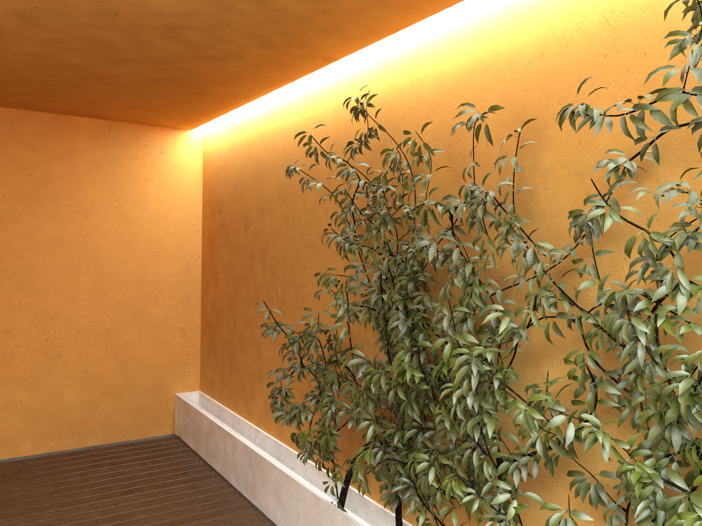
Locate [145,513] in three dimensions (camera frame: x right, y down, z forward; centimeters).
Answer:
(-142, 173, 420)

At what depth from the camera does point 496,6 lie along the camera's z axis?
2.74 metres

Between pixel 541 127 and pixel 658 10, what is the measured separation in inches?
23.2

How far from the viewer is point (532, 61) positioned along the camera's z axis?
257 cm

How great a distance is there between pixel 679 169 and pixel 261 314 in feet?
11.3

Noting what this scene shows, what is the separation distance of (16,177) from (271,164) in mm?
2284

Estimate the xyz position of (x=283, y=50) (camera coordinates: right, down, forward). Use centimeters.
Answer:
(-39, -122, 349)

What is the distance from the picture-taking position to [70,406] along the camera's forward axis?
18.0ft

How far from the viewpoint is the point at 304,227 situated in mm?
4269

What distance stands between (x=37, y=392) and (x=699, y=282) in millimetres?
5244

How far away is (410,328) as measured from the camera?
2797mm

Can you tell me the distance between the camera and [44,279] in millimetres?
5340

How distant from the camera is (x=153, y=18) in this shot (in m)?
3.03

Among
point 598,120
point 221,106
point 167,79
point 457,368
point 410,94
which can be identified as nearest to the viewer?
point 598,120

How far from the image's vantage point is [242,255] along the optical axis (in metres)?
5.21

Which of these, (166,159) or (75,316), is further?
(166,159)

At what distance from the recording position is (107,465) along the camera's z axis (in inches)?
200

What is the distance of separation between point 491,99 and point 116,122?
13.3 ft

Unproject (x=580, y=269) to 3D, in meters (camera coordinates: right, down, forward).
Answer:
(0.83, 0.02, 2.19)

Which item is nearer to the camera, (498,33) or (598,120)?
(598,120)

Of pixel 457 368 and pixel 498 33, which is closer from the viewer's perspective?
pixel 457 368

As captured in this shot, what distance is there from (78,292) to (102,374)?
80cm

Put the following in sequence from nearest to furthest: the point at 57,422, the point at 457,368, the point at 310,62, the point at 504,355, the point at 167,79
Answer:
the point at 457,368 < the point at 504,355 < the point at 310,62 < the point at 167,79 < the point at 57,422
